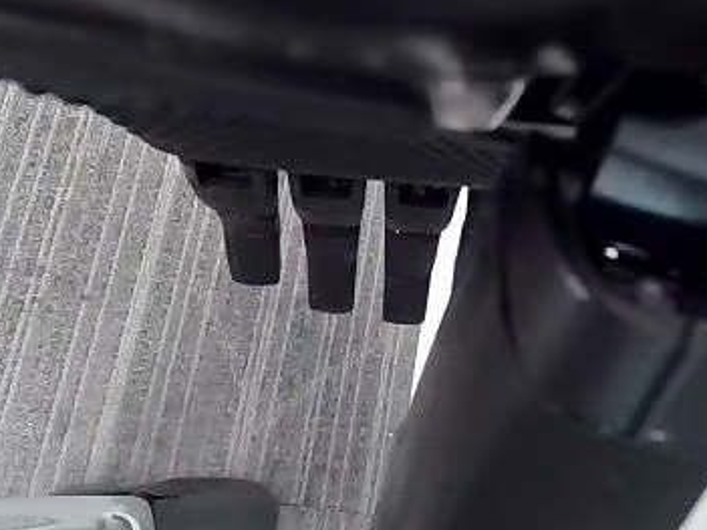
Where along the depth axis is the spot at [363, 480], counting from the camera, in cm?
approximately 62.9 centimeters
Depth to the spot at [107, 369], please. Measure in cm.
approximately 62.0 centimeters
Q: distance between the spot at [107, 369] and the spot at [224, 341], in cm?
approximately 10.9 centimeters
I'm trying to figure out if the spot at [466, 462] or the spot at [224, 341] is closer to the camera. Which?
the spot at [466, 462]
Give me the range from the camera to the spot at [536, 516]. Measure in cm.
approximately 5.8 centimeters
the spot at [174, 11] vs the spot at [160, 416], which is further away
the spot at [160, 416]
Distance of the spot at [466, 462] relative to the spot at [160, 416], in cm?
approximately 60.5 centimeters
In the actual world, the spot at [174, 11] is how far from the spot at [363, 480], in cm?
approximately 62.9 centimeters
